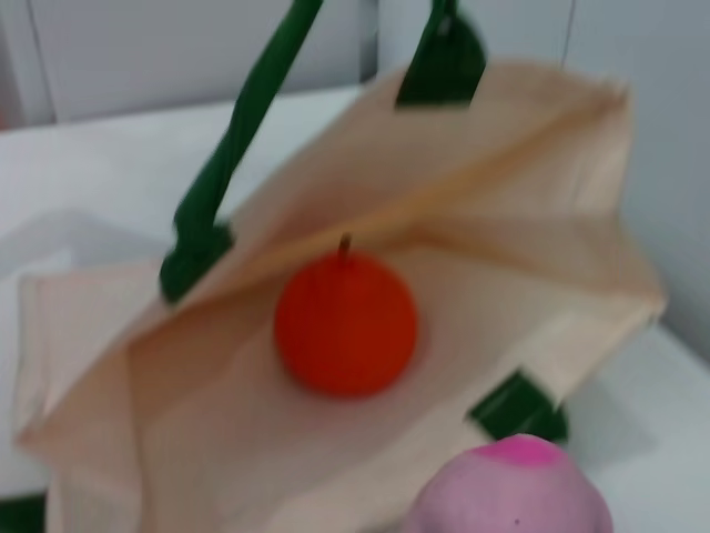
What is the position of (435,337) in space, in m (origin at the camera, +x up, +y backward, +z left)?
(-0.043, -0.421, -0.046)

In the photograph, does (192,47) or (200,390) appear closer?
(200,390)

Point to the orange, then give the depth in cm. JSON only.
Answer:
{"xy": [345, 323], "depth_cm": 37.9}

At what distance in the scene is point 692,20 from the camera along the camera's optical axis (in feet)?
1.391

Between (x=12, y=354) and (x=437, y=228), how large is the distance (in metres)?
0.286

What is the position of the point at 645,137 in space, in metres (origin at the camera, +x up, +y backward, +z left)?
(0.094, -0.486, -0.202)

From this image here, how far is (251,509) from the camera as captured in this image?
34.0 centimetres

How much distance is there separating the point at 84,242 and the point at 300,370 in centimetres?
25.8

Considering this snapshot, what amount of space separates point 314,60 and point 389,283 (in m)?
0.566

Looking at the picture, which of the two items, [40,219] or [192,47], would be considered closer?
[40,219]

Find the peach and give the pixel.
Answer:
[510,493]

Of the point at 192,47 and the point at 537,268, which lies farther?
the point at 192,47

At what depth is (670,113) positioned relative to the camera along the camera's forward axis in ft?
1.505

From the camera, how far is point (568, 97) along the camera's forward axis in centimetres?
35.1

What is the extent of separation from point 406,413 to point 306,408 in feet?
0.191

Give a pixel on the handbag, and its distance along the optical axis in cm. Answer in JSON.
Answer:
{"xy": [520, 167], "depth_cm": 39.3}

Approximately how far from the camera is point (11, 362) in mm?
427

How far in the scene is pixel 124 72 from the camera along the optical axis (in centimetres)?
80.7

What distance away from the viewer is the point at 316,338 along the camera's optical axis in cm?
38.1

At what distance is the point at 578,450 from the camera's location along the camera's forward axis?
0.360 meters
